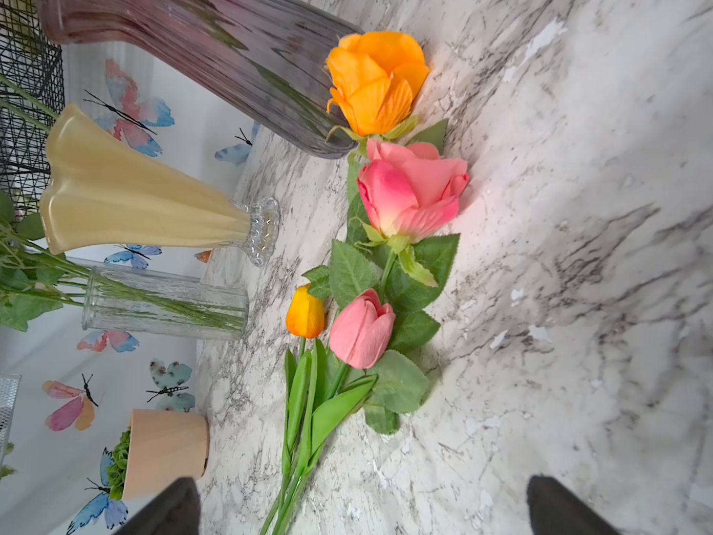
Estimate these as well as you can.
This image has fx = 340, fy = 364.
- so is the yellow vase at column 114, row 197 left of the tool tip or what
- yes
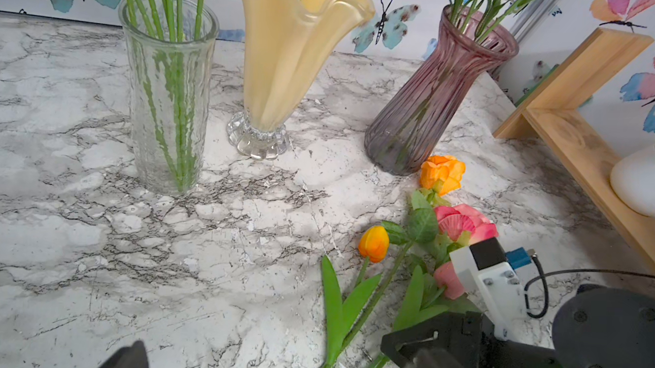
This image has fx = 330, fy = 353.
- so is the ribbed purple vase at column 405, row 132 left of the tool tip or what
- no
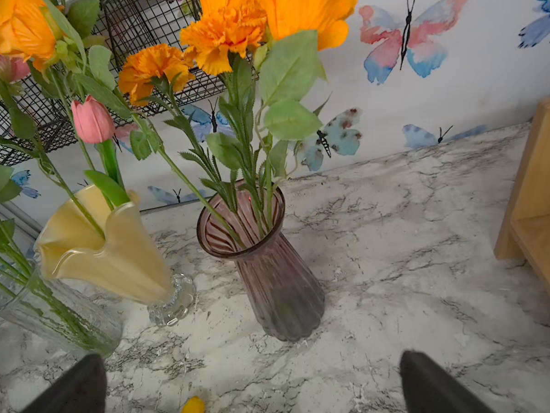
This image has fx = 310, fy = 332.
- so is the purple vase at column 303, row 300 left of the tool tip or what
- no
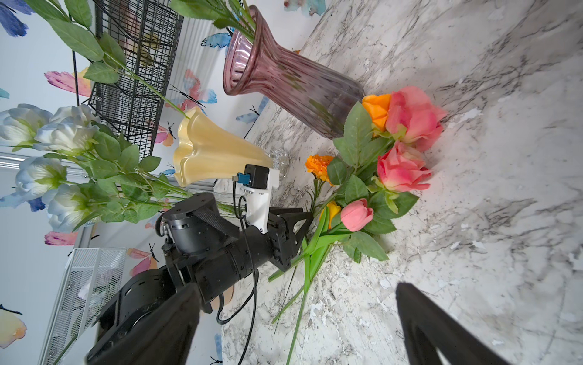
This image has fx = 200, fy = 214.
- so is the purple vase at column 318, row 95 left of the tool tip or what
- no
